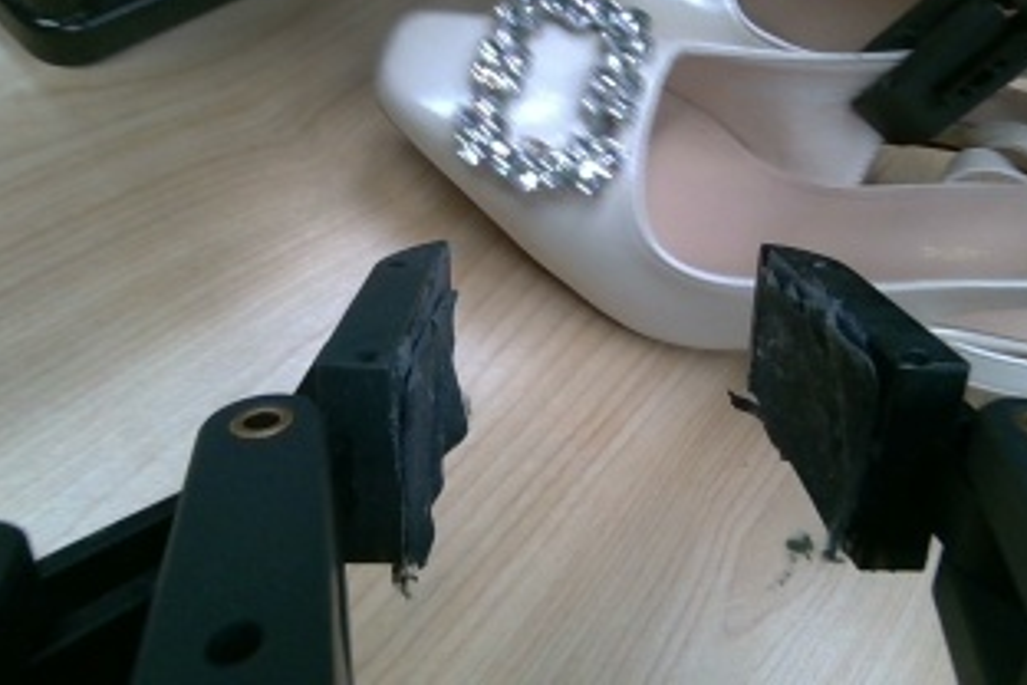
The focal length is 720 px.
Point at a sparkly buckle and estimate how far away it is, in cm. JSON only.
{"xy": [534, 166], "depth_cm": 18.1}
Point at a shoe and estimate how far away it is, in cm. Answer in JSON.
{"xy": [676, 163], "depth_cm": 21.3}
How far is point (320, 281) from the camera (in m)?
0.188
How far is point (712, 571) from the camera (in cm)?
18.8
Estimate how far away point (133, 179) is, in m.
0.184
